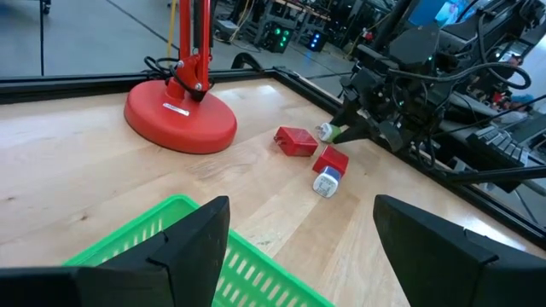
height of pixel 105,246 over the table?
5.6 centimetres
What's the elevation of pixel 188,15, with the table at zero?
12.9 centimetres
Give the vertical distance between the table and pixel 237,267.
4.3 centimetres
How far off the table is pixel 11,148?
0.0 centimetres
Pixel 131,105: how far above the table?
2.0 centimetres
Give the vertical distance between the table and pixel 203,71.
7.9 centimetres
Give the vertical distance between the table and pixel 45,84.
1.7 centimetres
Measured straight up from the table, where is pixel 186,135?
2.1 centimetres
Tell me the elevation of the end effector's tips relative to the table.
13.8 centimetres
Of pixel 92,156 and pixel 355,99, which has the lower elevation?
pixel 92,156
